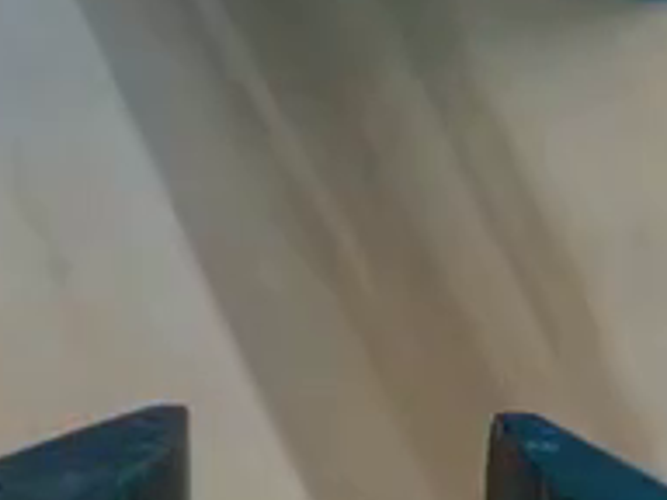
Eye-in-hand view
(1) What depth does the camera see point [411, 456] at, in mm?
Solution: I'd estimate 177 millimeters.
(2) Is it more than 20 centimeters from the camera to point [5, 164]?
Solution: no
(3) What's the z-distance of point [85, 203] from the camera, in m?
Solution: Roughly 0.175 meters.
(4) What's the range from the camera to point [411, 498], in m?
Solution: About 0.177 meters.
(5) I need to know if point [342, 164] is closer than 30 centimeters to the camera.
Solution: yes
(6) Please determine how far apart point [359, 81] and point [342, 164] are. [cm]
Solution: approx 1.4 centimeters
